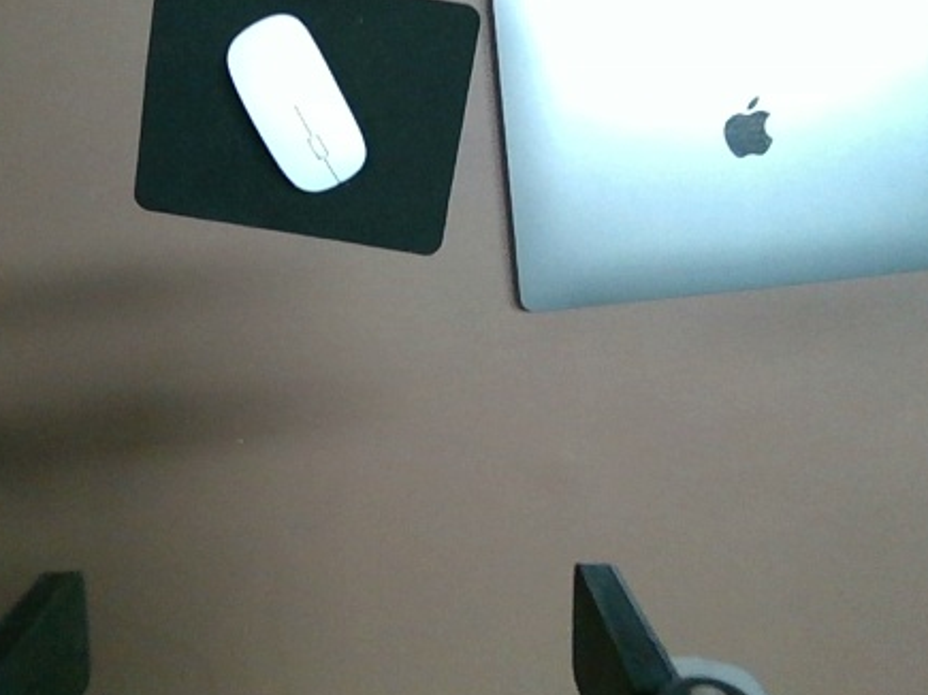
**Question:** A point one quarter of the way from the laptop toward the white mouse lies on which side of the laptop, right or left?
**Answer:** left

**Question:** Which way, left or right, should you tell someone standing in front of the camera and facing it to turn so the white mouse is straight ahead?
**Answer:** right

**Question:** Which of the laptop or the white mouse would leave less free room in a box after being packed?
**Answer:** the laptop

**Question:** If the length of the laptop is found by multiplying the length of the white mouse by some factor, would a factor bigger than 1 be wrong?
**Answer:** no

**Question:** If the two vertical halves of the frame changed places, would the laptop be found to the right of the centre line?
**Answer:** no

